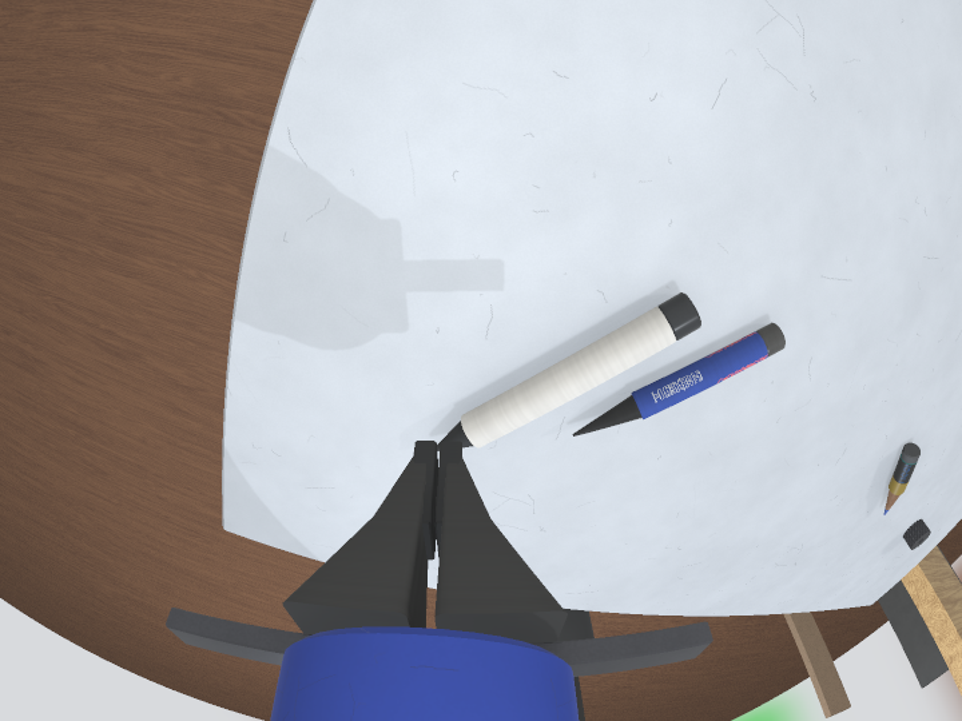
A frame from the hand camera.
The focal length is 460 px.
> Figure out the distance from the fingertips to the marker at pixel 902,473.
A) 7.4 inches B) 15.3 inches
B) 15.3 inches
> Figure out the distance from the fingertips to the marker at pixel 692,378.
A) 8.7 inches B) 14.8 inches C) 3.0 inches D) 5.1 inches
D) 5.1 inches
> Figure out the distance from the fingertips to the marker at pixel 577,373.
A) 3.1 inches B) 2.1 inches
A) 3.1 inches
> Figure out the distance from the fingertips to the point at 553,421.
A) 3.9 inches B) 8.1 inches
A) 3.9 inches
